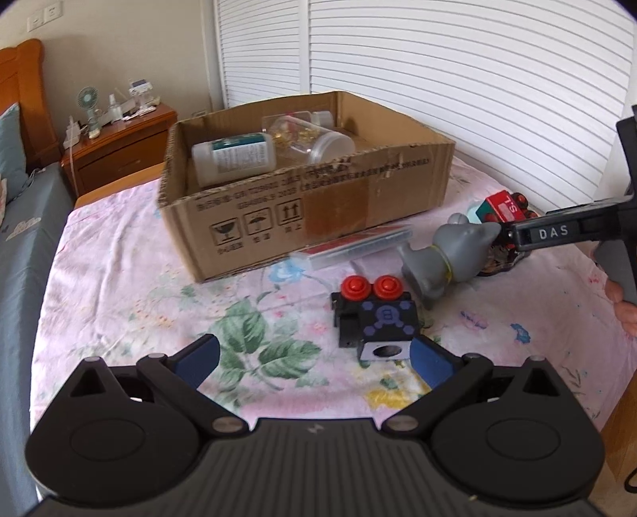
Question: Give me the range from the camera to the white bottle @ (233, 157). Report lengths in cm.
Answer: 27.0 centimetres

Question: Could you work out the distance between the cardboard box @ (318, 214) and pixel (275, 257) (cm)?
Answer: 4.8 centimetres

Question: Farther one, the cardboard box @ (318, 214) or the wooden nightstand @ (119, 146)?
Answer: the wooden nightstand

